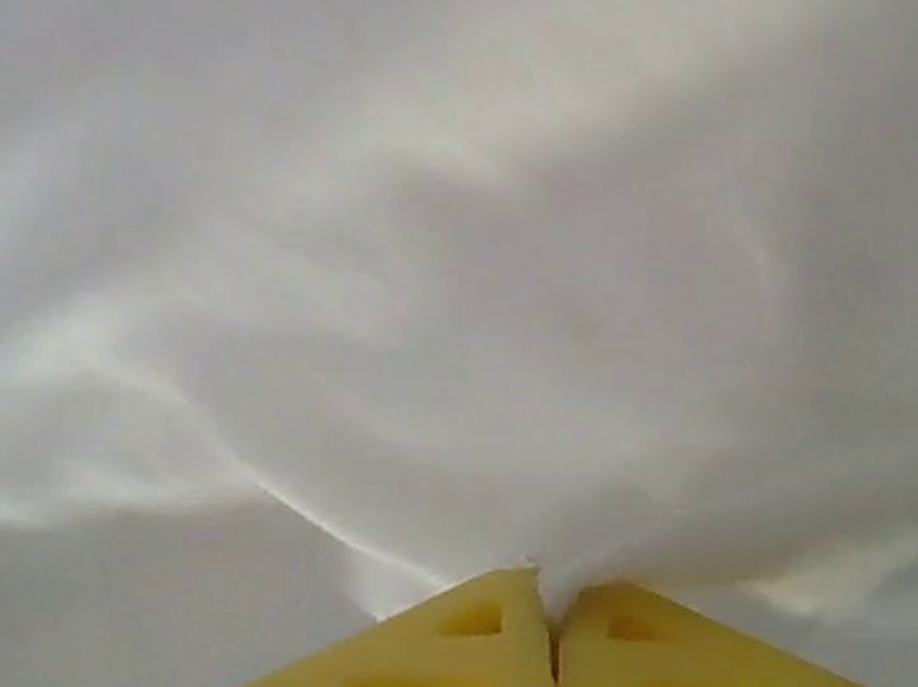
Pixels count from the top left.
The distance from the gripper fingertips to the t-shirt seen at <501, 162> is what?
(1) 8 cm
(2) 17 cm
1
